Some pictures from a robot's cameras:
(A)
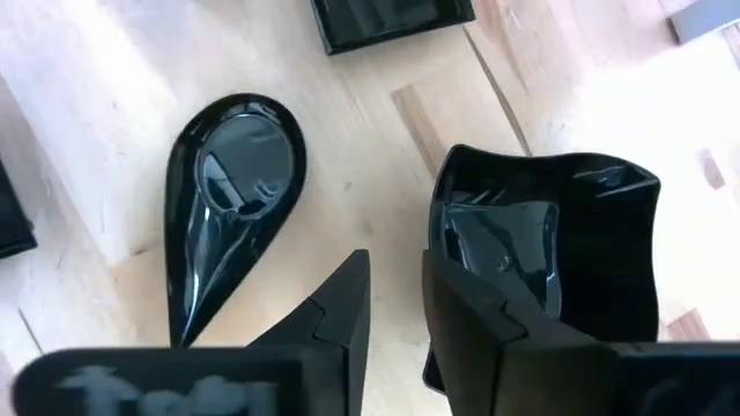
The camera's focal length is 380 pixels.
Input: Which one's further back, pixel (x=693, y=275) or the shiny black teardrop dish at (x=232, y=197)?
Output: pixel (x=693, y=275)
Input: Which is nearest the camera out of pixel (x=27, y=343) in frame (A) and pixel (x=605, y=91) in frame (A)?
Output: pixel (x=27, y=343) in frame (A)
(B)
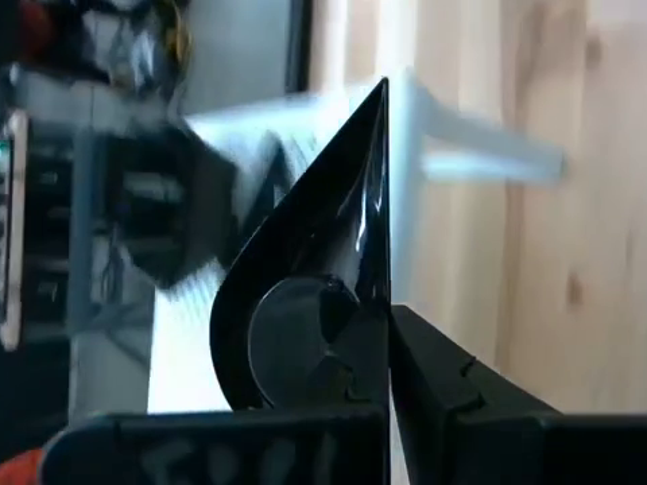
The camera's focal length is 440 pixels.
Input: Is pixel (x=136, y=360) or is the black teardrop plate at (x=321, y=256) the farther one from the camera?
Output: pixel (x=136, y=360)
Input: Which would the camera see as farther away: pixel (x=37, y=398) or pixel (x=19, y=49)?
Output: pixel (x=37, y=398)
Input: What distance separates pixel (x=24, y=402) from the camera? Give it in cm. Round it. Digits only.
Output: 343
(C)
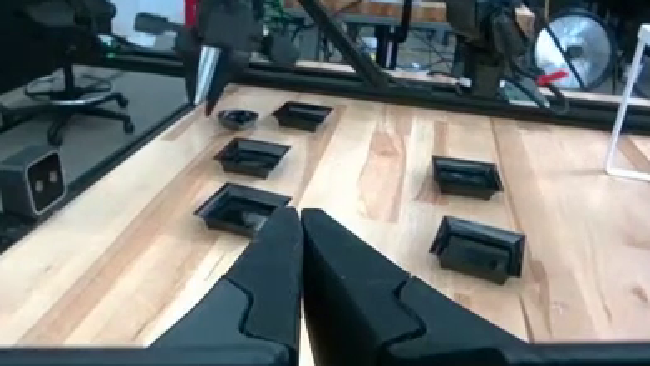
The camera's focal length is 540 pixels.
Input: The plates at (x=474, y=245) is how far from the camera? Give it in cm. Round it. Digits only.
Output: 43
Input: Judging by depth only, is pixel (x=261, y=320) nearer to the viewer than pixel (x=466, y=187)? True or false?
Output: True.
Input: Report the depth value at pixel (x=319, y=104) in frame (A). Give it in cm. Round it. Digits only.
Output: 16
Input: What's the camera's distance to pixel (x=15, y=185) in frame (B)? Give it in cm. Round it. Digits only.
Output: 232
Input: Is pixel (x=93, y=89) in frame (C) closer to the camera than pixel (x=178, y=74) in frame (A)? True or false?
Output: False.
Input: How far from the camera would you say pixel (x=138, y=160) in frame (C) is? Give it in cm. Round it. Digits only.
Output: 54
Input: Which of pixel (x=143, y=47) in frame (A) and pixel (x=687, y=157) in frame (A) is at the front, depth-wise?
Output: pixel (x=143, y=47) in frame (A)
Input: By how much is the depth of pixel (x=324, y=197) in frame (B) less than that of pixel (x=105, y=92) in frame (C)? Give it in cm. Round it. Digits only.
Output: 344
